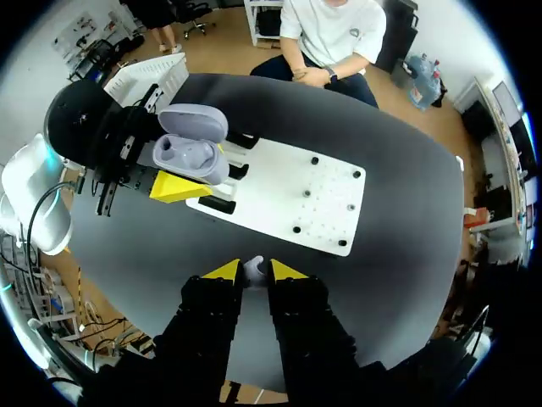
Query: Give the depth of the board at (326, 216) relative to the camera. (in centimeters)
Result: It's roughly 27.8 centimeters from the lens.
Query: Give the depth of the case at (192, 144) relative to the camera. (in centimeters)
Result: It's roughly 9.9 centimeters from the lens.
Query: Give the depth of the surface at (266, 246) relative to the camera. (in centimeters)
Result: It's roughly 28.4 centimeters from the lens.
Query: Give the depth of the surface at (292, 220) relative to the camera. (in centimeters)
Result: It's roughly 28.2 centimeters from the lens.
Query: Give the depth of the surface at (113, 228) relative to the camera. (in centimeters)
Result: It's roughly 32.1 centimeters from the lens.
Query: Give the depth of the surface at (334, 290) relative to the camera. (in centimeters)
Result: It's roughly 25.7 centimeters from the lens.
